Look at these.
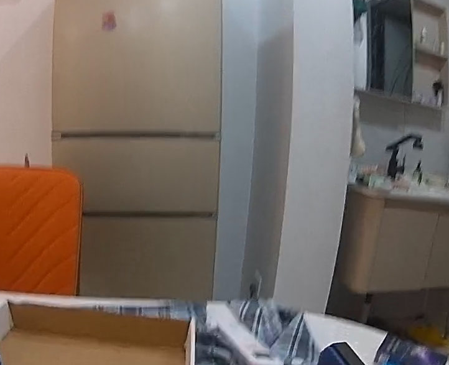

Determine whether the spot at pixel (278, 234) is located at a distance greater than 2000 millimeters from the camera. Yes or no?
no
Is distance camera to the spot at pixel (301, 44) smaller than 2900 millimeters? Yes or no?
yes
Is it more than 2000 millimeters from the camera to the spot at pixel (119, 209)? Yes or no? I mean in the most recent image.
no
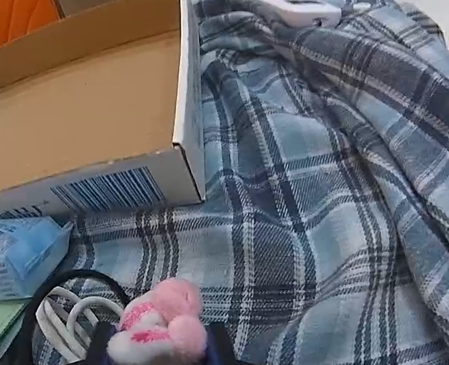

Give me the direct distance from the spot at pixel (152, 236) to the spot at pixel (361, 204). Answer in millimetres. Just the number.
92
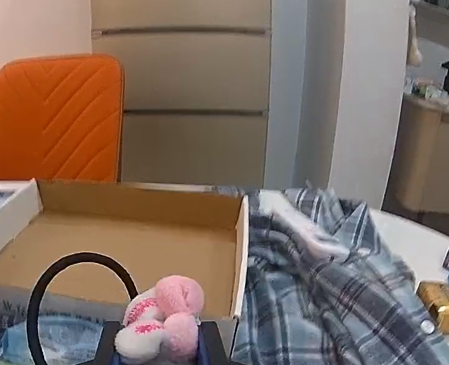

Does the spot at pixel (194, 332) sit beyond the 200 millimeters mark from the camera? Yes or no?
no
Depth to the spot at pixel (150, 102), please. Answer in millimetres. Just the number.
1111
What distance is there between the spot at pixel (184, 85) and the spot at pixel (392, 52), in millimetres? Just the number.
710
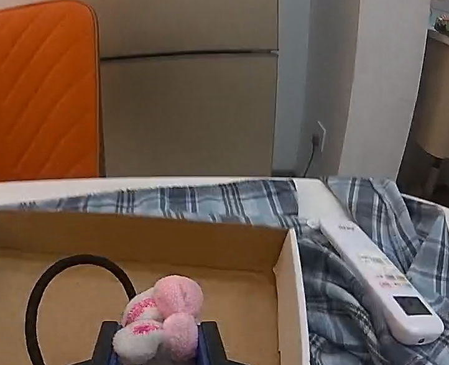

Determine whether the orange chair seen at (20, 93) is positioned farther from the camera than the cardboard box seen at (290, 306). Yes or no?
yes
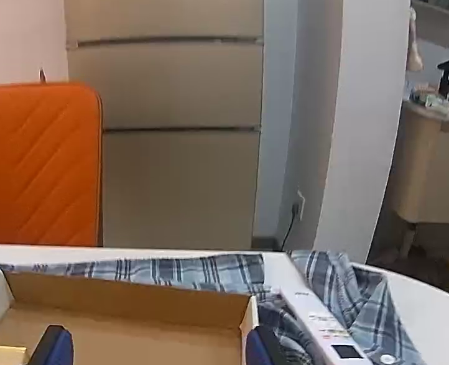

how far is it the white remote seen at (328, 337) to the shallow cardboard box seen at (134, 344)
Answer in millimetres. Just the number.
166
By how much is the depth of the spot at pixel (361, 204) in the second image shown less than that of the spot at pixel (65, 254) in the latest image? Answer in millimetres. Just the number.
277
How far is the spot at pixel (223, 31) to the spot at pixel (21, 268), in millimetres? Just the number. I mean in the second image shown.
214
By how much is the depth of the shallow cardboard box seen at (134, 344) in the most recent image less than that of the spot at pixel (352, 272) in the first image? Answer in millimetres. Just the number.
1181
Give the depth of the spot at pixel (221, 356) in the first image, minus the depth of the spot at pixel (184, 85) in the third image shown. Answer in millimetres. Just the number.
-701
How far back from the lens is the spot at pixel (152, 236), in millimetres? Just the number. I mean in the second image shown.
168
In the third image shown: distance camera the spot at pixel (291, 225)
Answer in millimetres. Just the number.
387
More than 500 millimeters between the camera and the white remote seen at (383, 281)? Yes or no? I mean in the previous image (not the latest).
no
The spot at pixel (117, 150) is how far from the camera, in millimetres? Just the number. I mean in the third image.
654
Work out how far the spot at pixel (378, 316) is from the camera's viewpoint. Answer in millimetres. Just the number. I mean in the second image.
129
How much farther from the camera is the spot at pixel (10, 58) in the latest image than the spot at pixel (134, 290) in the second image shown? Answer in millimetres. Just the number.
1191
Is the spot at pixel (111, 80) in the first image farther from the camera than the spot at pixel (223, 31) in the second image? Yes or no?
yes
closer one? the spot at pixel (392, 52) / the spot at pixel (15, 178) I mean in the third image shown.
spot at pixel (15, 178)
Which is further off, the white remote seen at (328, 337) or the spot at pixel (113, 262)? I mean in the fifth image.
spot at pixel (113, 262)
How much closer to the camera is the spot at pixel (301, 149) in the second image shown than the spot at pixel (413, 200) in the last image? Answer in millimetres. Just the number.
1113
